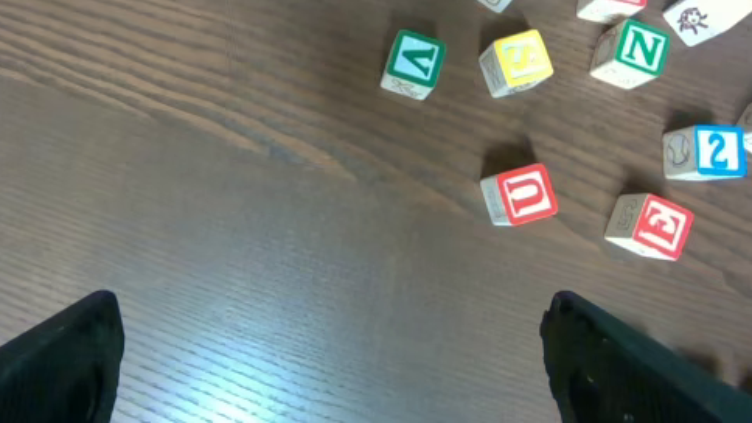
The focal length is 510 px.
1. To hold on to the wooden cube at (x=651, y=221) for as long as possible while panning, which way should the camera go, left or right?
right
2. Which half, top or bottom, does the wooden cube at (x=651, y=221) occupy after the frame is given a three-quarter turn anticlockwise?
bottom
